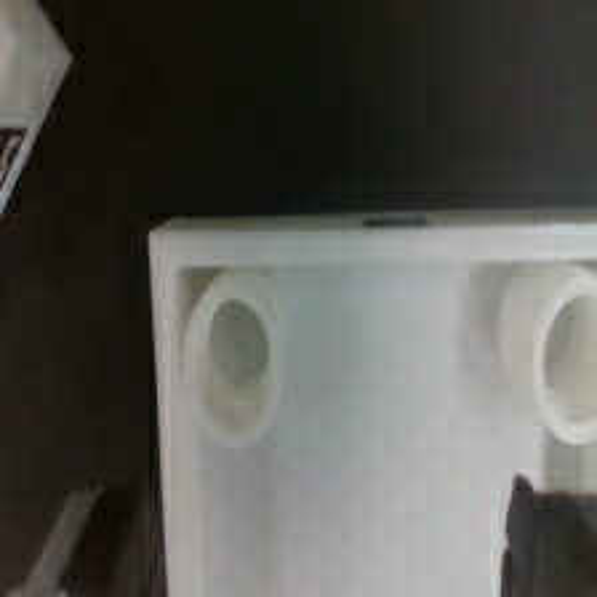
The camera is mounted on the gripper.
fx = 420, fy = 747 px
the depth at the surface at (214,526), in inches? Round it. -> 7 inches.
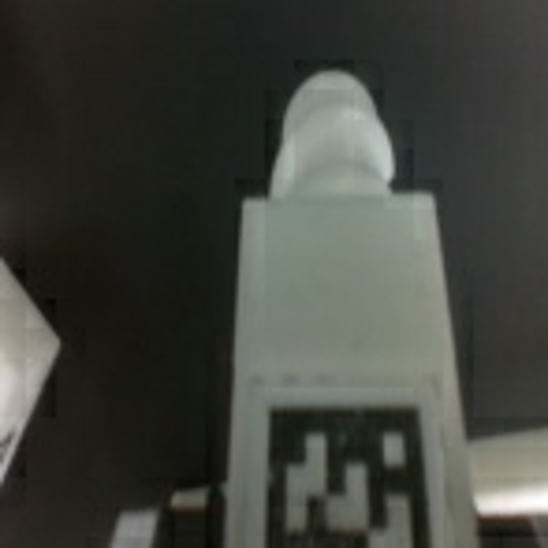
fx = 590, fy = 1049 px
the depth at the surface at (165,139), in inches? Round it. -> 8 inches.
